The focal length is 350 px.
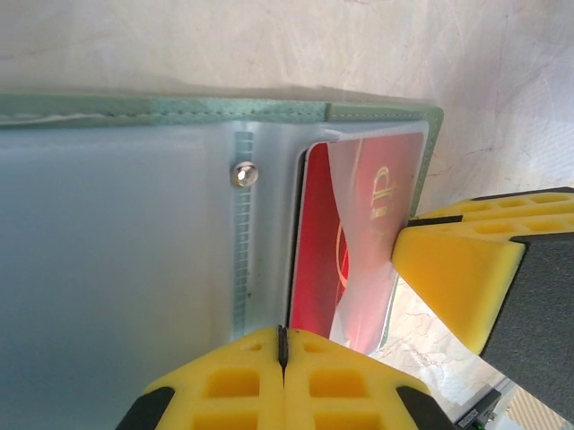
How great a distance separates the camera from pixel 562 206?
0.11 meters

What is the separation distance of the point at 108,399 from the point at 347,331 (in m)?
0.08

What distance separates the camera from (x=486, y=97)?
14.3cm

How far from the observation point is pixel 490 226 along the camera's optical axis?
10.7 cm

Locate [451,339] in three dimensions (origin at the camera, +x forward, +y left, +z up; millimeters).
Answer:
(250, -121, -89)

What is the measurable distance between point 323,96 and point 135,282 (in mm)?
63

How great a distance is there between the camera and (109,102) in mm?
60

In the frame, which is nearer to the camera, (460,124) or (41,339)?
(41,339)

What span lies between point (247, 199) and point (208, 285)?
2.4 centimetres

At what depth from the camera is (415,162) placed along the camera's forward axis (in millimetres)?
118

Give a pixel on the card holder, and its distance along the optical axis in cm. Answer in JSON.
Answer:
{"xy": [179, 112], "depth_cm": 6.8}

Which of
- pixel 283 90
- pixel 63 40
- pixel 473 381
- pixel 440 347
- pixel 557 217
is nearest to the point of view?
pixel 63 40

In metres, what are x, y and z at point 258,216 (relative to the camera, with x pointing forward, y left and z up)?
(0.091, 0.006, 0.000)

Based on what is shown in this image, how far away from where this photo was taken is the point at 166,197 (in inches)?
2.90

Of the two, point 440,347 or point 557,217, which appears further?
point 440,347

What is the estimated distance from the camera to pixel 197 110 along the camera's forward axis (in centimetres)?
7.0

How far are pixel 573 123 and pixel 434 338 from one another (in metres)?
0.17

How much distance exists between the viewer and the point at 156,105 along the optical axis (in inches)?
2.56
